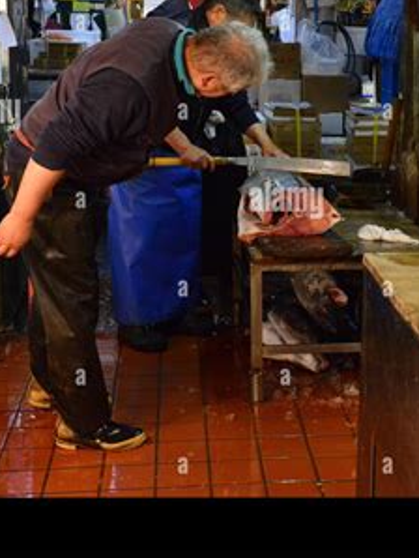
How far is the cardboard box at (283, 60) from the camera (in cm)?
800.8
